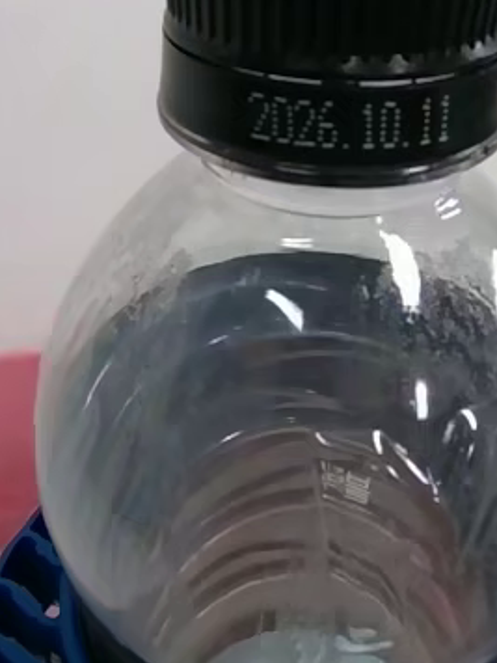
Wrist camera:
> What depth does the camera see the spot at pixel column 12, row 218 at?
Roughly 42.6 centimetres
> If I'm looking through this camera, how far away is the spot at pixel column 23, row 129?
Roughly 40.4 centimetres
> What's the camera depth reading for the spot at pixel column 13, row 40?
Roughly 37.8 centimetres
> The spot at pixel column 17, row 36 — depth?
Roughly 37.8 centimetres
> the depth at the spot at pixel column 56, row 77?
Roughly 39.7 centimetres
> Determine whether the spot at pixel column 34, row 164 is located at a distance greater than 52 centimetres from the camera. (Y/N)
N
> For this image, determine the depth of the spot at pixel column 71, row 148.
Roughly 42.1 centimetres
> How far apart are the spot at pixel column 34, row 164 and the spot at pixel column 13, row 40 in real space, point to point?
Roughly 6.9 centimetres
